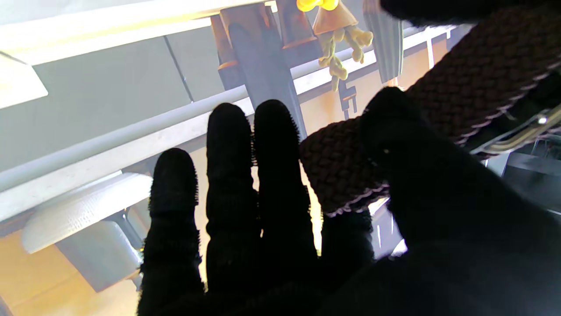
Say whether the point at (197, 84) is located less than 70 centimeters from the camera that shot this.
Answer:
yes
Tell me the distance from the viewpoint to the point at (69, 65).
Answer:
approx. 25.3 centimeters
How far is the point at (17, 174) from where the picture was taken?
Answer:
approx. 24.4 centimeters
how about the point at (394, 104), is it farther than 4 centimeters from the camera
Answer:
yes
Looking at this photo, what's the depth of the point at (12, 251)?
Answer:
approx. 25.2 centimeters
Estimate how far the point at (394, 104) lies from the point at (17, 174) in the physical scene.
Answer:
approx. 35.4 centimeters
